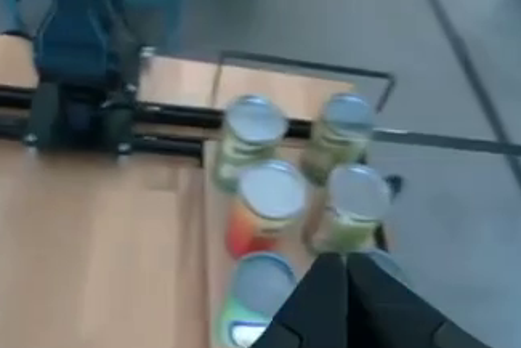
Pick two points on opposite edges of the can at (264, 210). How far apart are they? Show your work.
Actual size ~ 6.4 cm
Edge pixels: (232, 201), (296, 219)
Apparent size = sqrt((296 - 232)**2 + (219 - 201)**2) = 66 px
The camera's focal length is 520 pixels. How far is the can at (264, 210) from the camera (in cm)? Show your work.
Depth = focal length * actual size / apparent size = 520 * 6.4 / 66 = 50.4 cm
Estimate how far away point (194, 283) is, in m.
0.578
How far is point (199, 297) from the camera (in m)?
0.568
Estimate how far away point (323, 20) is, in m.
2.652
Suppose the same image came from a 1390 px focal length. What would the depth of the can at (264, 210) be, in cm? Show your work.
Depth = focal length * actual size / apparent size = 1390 * 6.4 / 66 = 134.8 cm
